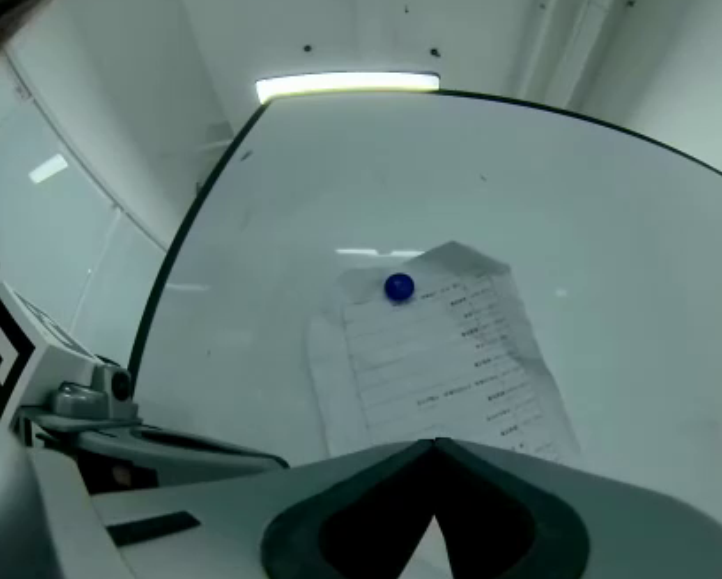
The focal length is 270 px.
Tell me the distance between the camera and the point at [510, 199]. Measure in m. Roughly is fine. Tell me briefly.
Looks like 0.30 m.
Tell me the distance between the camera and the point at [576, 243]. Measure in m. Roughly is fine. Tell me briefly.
Looks like 0.26 m.
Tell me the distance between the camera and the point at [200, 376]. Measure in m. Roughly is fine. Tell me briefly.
Looks like 0.27 m.
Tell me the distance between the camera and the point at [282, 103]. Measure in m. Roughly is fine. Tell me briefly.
Looks like 0.51 m.
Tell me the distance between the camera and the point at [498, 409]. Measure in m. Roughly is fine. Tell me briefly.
Looks like 0.19 m.
